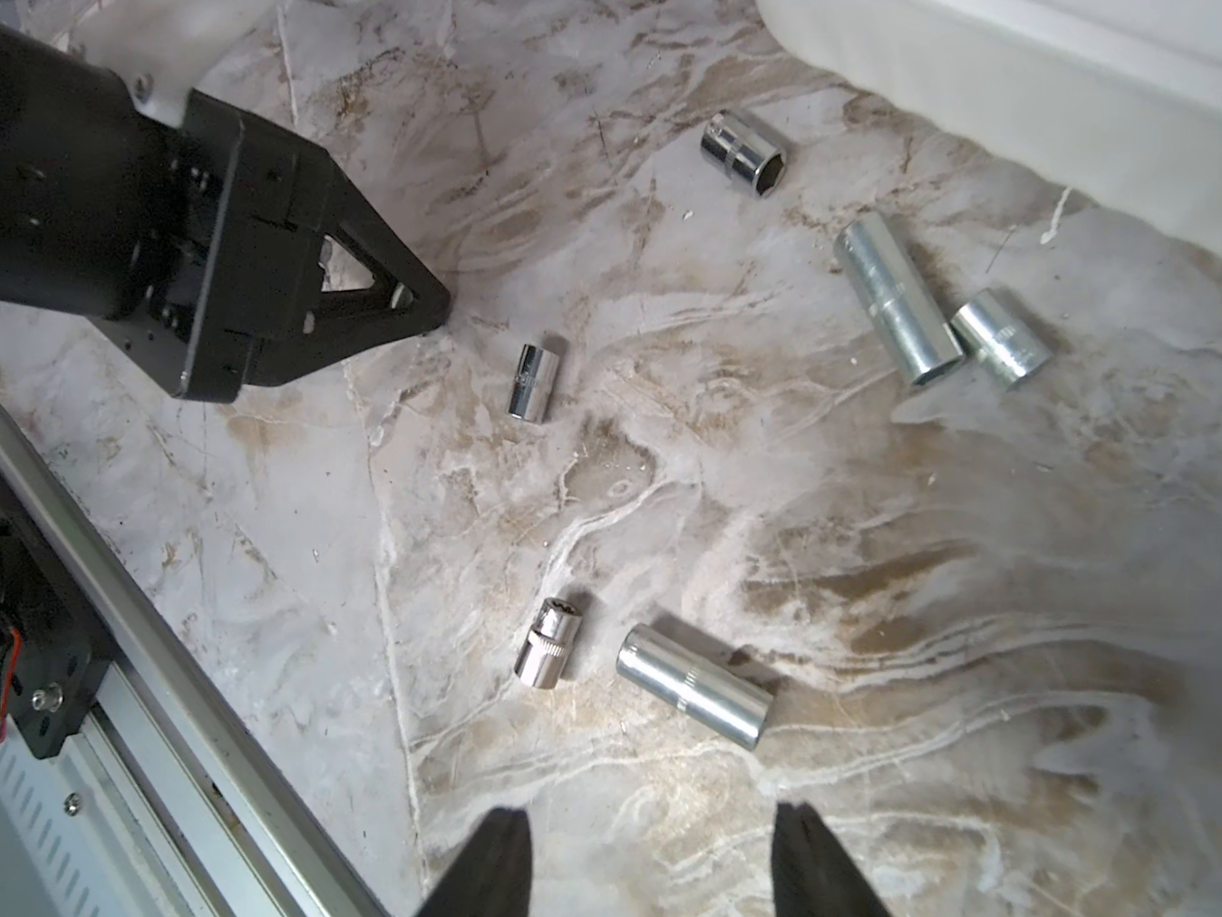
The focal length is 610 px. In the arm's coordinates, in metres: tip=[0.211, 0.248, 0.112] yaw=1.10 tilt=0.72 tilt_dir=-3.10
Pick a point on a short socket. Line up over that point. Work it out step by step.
Short socket: pixel (554, 627)
Where the gripper would land: (785, 716)
Error right in the image ~ -0.074 m
Error up in the image ~ 0.023 m
Image right, in the arm's axes = (cos(yaw), sin(yaw)) = (cos(1.10), sin(1.10)) = (0.454, 0.891)
Image up, in the arm's axes = (-sin(yaw), cos(yaw)) = (-0.891, 0.454)
Move = error right * image right + error up * image up = -0.074 * (0.454, 0.891) + 0.023 * (-0.891, 0.454) = (-0.054, -0.055) m
Target = tip + move = (0.211, 0.248) + (-0.054, -0.055) = (0.157, 0.193) m
Distance to move = sqrt((-0.054)**2 + (-0.055)**2) = 0.077 m
Lined up before moving (within 0.02 m)? 0.077 >= 0.02, so no
